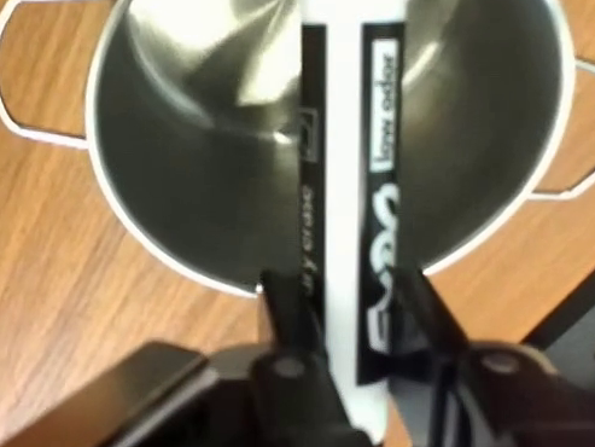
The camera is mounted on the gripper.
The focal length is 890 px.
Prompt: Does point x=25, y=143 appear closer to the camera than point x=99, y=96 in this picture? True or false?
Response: False

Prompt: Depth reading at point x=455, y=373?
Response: 5.3 inches

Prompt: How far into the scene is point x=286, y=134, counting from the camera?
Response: 10.1 inches

